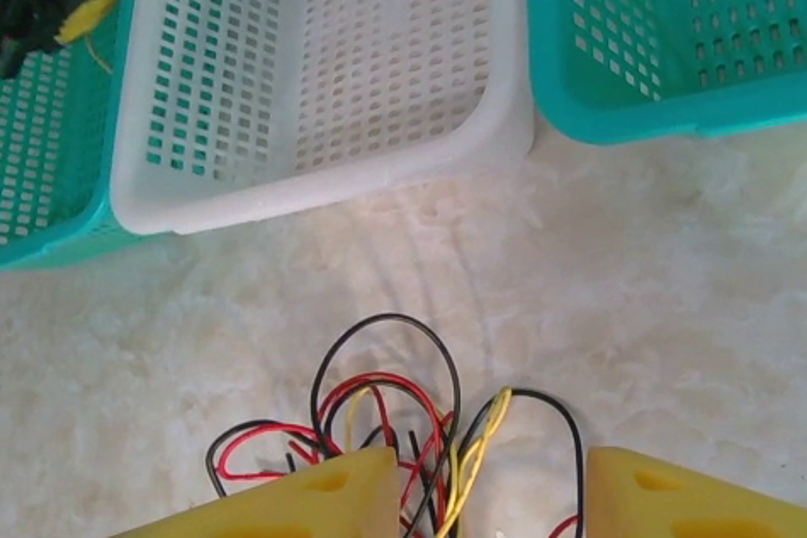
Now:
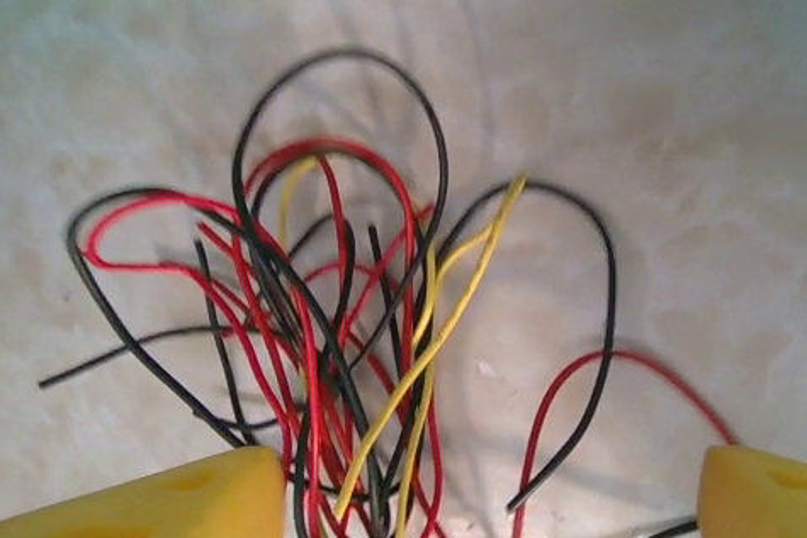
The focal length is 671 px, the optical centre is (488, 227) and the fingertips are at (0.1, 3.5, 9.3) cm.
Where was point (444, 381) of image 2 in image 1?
out of view
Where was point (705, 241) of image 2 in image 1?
[644, 423]
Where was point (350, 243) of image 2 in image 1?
[395, 446]
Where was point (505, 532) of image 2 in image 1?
out of view
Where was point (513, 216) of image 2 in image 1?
[510, 416]
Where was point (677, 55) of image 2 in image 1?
[608, 290]
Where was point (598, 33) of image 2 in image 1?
[555, 278]
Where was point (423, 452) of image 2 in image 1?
out of view
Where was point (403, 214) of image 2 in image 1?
[431, 421]
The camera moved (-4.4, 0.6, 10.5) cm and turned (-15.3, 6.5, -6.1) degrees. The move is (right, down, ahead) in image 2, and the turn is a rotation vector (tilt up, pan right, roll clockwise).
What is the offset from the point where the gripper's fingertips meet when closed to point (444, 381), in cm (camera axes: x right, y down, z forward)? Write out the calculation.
In image 1: out of view, so can't triangulate
Depth by eye ≈ 26.3 cm
Right of the camera = (x - centre x) · depth / focal length = (444 - 488) · 26.3 / 671 = -1.7 cm
Down from the camera = (y - centre y) · depth / focal length = (381 - 227) · 26.3 / 671 = 6.0 cm
Offset = (right, down, depth) - fingertips = (-1.7, 6.0, 26.3) - (0.1, 3.5, 9.3) = (-1.8, 2.5, 17.0) cm
Is that point where the fingertips would close? no
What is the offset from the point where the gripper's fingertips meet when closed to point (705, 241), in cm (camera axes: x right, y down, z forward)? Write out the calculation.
In image 1: (644, 423)
Lens distortion: small
Without the rotation = (644, 423) rotated by (15.3, -6.5, 6.1) degrees = (549, 247)
Parallax in x = 549 - 705 = -156 px
Pixels from centre = 549 - 488 = 61 px
Depth = (focal length · move right - pixels from centre · move ahead) / parallax = (671 · (-4.4) - 61 · 10.5) / (-156) = (-2952.4 - 640.5) / (-156) = -3592.9 / (-156) = 23.0 cm
Right of the camera = (x - centre x) · depth / focal length = (705 - 488) · 23.0 / 671 = 7.4 cm
Down from the camera = (y - centre y) · depth / focal length = (241 - 227) · 23.0 / 671 = 0.5 cm
Offset = (right, down, depth) - fingertips = (7.4, 0.5, 23.0) - (0.1, 3.5, 9.3) = (7.3, -3.0, 13.7) cm
Is that point where the fingertips would close? no
